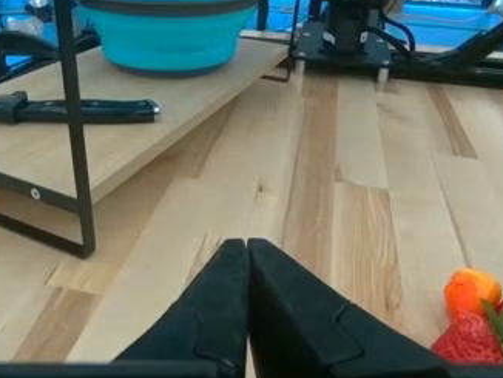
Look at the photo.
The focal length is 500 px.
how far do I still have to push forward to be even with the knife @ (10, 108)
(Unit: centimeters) 29.1
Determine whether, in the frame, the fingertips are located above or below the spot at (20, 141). below
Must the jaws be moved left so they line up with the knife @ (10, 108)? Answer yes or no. yes
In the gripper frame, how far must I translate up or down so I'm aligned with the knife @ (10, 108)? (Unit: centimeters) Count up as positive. -3.1
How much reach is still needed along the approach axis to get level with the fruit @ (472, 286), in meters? 0.144
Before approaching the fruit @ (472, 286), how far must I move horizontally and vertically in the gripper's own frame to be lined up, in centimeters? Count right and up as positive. [13.8, -9.9]
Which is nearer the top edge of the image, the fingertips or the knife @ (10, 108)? the knife @ (10, 108)
